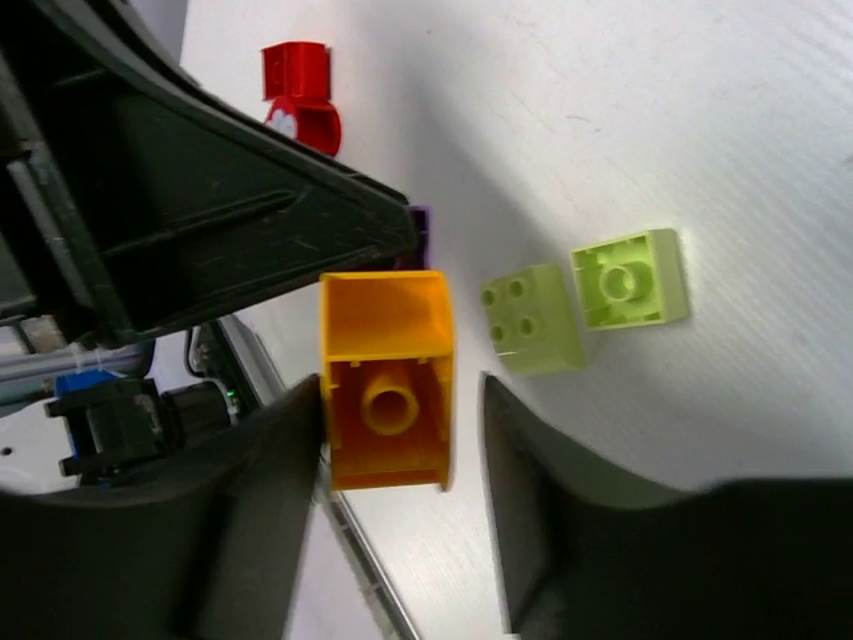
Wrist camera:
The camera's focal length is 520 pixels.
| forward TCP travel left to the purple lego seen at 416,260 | 0.031 meters. |
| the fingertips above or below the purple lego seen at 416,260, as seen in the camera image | Below. |
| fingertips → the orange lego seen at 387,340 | 0.025 meters. |
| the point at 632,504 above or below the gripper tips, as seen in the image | Below. |
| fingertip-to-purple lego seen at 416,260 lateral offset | 0.003 meters to the right. |
